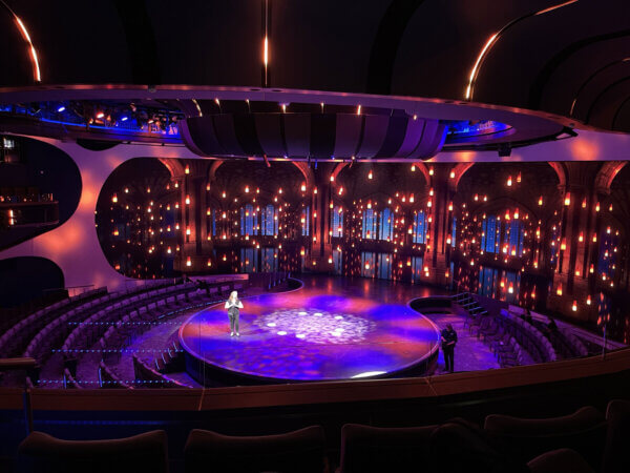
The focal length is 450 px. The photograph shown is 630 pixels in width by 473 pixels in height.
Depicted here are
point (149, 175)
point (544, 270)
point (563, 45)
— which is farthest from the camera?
point (149, 175)

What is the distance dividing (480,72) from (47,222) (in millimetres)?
13502

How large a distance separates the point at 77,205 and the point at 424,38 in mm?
14468

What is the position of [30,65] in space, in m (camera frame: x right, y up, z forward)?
(-2.16, 1.30, 3.40)

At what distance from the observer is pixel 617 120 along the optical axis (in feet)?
17.4

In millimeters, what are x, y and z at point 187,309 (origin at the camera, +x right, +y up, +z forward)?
(-3952, -2261, 13852)

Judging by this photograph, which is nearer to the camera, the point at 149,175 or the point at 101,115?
the point at 101,115

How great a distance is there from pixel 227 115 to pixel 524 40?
2.82 m

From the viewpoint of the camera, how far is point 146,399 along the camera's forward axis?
2.20m

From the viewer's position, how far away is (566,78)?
4133mm

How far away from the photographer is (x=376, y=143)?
486cm

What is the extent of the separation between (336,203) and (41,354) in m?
14.0

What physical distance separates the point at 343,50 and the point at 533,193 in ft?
49.4

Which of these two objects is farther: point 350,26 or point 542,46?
point 542,46

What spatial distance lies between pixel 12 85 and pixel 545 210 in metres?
16.2

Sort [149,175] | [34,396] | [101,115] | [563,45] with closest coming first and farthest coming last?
[34,396] < [563,45] < [101,115] < [149,175]

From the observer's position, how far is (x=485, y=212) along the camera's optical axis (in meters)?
17.7

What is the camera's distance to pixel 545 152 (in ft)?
40.2

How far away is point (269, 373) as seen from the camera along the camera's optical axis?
8172mm

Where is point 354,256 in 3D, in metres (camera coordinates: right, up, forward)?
(1.81, -0.94, 20.52)

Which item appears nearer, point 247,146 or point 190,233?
point 247,146

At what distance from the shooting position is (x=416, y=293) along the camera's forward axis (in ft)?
50.9

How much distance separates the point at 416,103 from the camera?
464 centimetres
